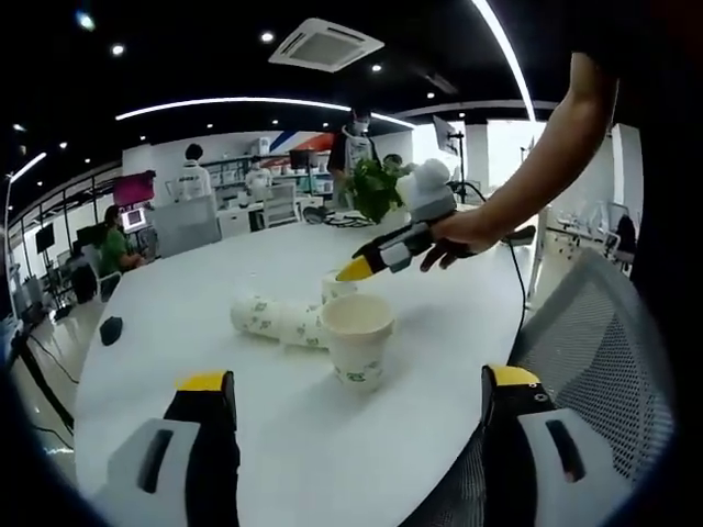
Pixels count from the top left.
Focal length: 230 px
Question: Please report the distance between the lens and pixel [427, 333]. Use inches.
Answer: 13.2 in

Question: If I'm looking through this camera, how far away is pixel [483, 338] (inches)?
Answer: 11.9 in

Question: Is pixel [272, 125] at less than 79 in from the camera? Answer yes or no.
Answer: no

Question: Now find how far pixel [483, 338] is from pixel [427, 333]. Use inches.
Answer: 3.5 in

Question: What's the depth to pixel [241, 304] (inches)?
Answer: 12.5 in

